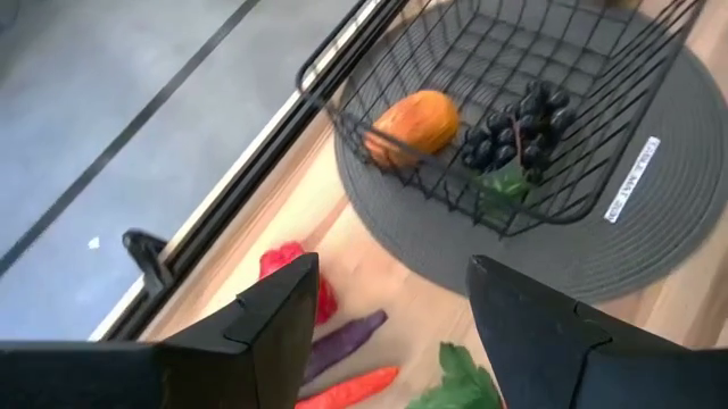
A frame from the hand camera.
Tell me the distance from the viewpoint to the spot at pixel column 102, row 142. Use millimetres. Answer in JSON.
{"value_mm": 1633}
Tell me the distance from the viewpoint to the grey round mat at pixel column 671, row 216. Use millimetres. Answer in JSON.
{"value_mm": 309}
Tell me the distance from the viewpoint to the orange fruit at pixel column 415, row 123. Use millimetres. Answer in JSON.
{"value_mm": 323}
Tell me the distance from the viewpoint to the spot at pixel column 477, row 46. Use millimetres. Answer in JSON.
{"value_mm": 406}
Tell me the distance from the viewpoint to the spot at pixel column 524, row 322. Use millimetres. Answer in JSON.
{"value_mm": 77}
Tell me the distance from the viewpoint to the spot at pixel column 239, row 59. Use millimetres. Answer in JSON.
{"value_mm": 1668}
